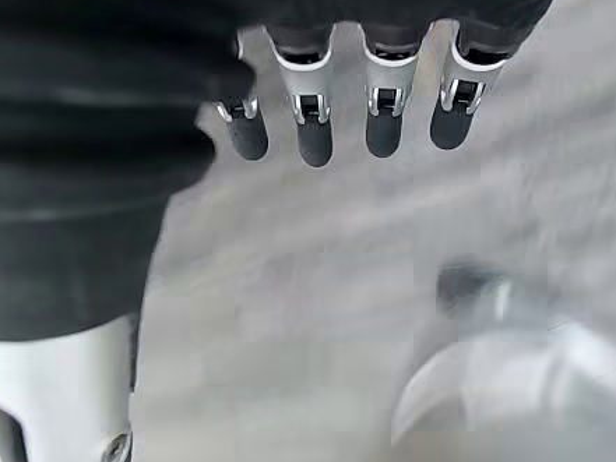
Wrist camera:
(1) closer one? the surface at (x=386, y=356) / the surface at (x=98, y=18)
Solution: The surface at (x=98, y=18) is in front.
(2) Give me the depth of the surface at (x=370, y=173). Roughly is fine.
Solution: Roughly 24 in.
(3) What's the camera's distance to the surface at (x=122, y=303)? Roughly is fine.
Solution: The camera is 2 in from the surface at (x=122, y=303).
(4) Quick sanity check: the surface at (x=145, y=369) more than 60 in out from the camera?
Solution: Nope.
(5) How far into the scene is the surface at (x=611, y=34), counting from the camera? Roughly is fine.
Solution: I'd say 20 in.
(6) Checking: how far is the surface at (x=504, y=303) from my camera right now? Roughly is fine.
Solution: The camera is 21 in from the surface at (x=504, y=303).
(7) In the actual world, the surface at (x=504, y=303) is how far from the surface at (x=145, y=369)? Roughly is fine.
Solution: Roughly 24 in.
